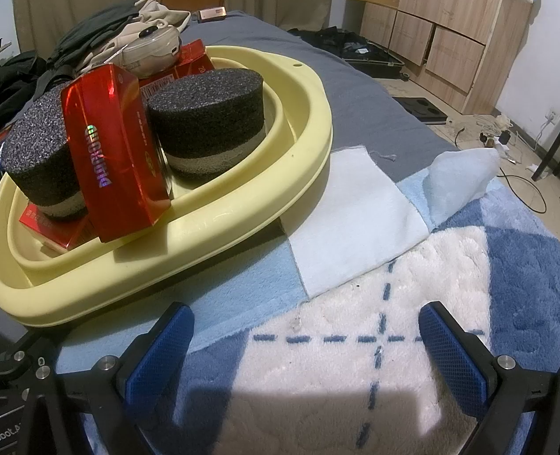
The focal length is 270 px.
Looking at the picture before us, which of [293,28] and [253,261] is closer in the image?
[253,261]

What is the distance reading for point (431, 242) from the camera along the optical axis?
4.66 inches

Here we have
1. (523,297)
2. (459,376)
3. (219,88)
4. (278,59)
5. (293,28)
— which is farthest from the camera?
(293,28)

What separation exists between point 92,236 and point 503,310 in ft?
0.690

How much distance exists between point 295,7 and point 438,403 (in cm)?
212.3

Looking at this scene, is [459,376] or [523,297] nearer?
[459,376]

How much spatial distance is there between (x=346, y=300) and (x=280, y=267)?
0.031 meters

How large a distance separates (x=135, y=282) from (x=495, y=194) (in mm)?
192

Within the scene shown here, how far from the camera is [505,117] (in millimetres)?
1132

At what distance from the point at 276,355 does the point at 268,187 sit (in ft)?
0.212

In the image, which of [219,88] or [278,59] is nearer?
[219,88]

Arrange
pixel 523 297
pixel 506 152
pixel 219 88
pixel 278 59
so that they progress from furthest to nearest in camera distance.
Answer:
pixel 506 152, pixel 278 59, pixel 219 88, pixel 523 297

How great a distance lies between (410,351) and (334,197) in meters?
0.084

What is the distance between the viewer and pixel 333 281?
11.2cm

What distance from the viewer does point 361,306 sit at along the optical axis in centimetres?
10.5

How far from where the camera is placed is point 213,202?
10.1 centimetres

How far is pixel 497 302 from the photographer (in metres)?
0.090

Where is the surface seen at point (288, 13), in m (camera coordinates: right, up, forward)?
(0.017, 1.504, 1.479)

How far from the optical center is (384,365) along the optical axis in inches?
3.50

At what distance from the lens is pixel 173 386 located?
0.089 meters

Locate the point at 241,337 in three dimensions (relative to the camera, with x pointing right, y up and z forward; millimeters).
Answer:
(-16, -43, 101)

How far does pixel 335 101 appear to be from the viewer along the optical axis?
0.207 metres

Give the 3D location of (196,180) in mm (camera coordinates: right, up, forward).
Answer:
(-47, 26, 145)
